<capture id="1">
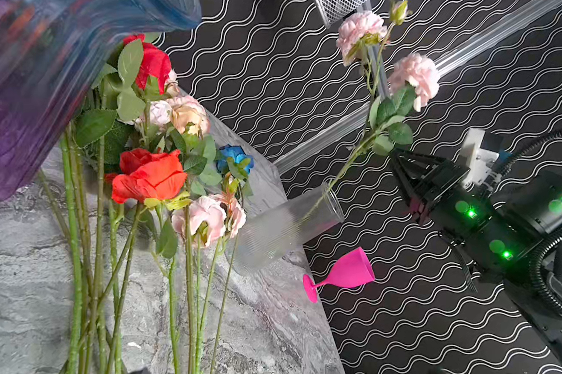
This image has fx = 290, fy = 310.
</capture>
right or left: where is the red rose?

left

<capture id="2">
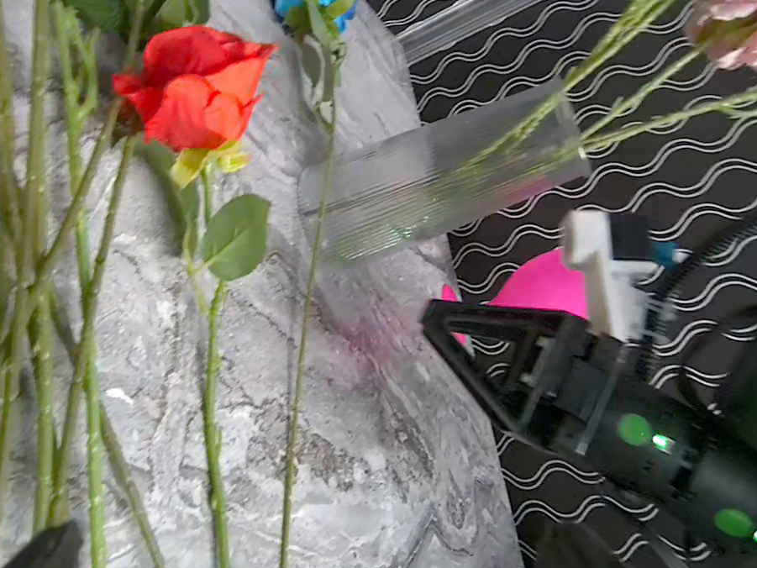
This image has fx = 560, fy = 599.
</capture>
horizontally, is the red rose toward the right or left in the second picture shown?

left

